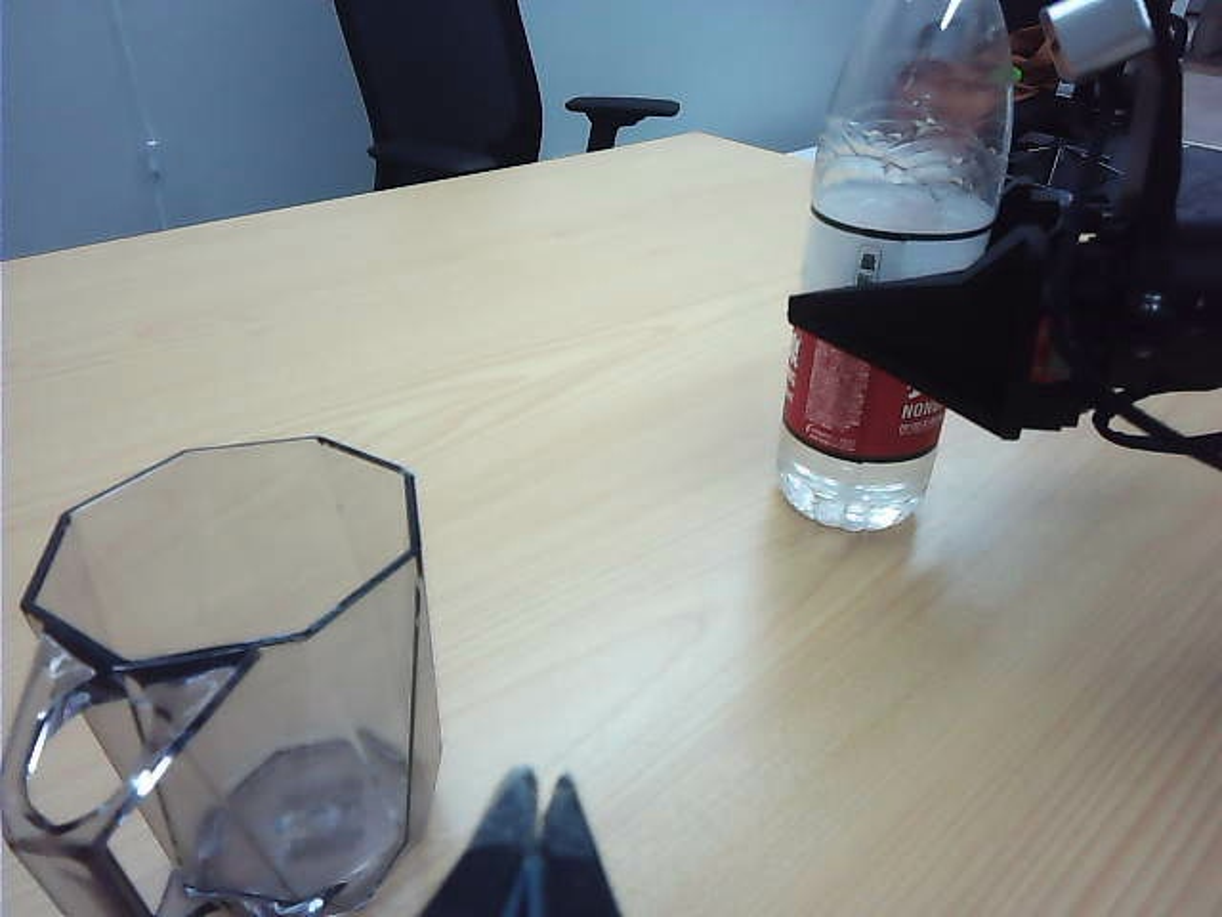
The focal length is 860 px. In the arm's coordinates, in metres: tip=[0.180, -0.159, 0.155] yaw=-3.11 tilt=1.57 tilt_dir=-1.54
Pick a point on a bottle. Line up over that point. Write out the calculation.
Bottle: pixel (913, 142)
Spot straight below the gripper: below the image
Gap right in the image ≈ 0.102 m
Gap up in the image ≈ 0.237 m
Image right, in the arm's axes = (cos(yaw), sin(yaw)) = (cos(-3.11), sin(-3.11)) = (-1.000, -0.032)
Image up, in the arm's axes = (-sin(yaw), cos(yaw)) = (0.032, -1.000)
Move = gap right × image right + gap up × image up = 0.102 × (-1.000, -0.032) + 0.237 × (0.032, -1.000) = (-0.094, -0.240) m
Goal = tip + move = (0.180, -0.159) + (-0.094, -0.240) = (0.086, -0.399) m
Distance to move = √((-0.094)² + (-0.240)²) = 0.258 m
Lined up before the move (within 0.02 m)? 0.258 ≥ 0.02, so no
